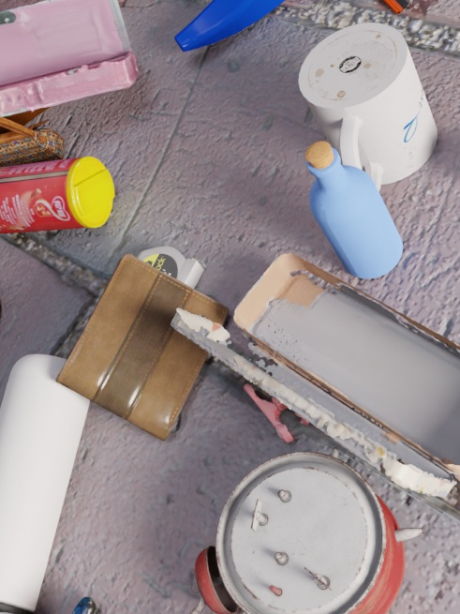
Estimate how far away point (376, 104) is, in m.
0.63
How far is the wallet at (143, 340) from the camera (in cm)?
67.8
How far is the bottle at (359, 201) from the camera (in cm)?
61.5
